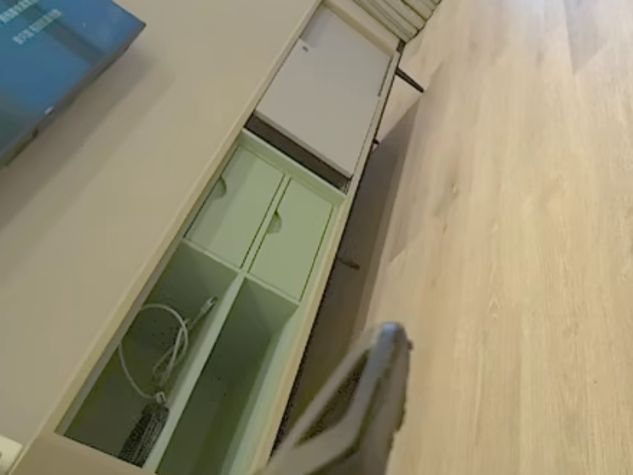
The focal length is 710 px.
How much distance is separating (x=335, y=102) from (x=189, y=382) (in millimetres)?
1136

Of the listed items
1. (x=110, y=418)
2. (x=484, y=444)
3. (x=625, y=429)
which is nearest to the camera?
(x=625, y=429)

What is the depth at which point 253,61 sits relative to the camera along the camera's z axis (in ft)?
9.699

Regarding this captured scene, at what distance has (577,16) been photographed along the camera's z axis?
1.776 m

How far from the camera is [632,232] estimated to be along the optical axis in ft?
3.298

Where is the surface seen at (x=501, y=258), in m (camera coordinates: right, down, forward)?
(0.354, 0.044, 1.380)

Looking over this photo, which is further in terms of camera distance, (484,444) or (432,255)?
(432,255)

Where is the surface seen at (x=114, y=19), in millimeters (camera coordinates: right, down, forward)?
(-603, -681, 2514)

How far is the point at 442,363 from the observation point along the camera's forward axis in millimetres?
1363

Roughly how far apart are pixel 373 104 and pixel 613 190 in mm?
1482

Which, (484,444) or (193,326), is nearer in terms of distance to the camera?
(484,444)

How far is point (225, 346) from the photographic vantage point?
6.070 ft

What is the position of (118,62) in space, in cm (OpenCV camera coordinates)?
(-59.4, -55.0, 253.4)

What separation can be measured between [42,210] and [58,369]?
457 mm

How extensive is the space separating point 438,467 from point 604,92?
79.3cm

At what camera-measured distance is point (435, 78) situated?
2854 millimetres

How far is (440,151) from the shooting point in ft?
7.185

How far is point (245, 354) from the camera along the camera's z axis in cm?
186.7

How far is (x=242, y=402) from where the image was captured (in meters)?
1.705

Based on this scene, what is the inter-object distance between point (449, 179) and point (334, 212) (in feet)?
1.082

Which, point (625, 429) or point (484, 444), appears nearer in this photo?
point (625, 429)

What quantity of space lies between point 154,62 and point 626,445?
2.222 m

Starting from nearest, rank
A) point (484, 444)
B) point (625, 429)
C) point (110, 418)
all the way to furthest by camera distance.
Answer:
1. point (625, 429)
2. point (484, 444)
3. point (110, 418)
